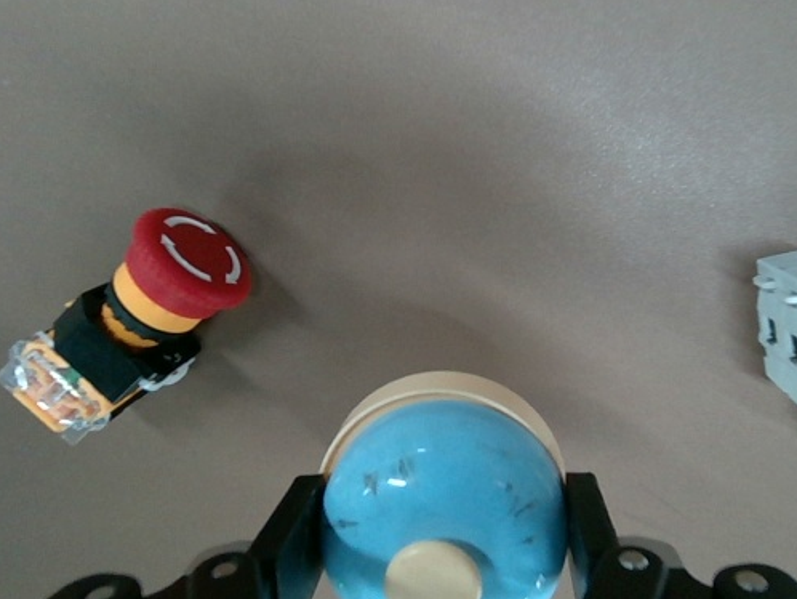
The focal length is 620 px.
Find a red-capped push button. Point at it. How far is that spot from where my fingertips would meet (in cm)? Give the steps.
Where the fingertips would meet: pixel (444, 500), depth ≈ 16.4 cm
Red-capped push button: pixel (184, 263), depth ≈ 17.9 cm
Ahead = object depth - fingertip depth = 17.9 - 16.4 = 1.5 cm
Right of the fingertips ≈ -7.7 cm
Down from the fingertips ≈ -6.3 cm
Distance = √(ahead² + right² + down²) = √(1.5² + (-7.7)² + (-6.3)²) = 10.1 cm
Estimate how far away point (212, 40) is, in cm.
19.1
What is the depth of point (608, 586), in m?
0.105
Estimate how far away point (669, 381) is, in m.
0.210
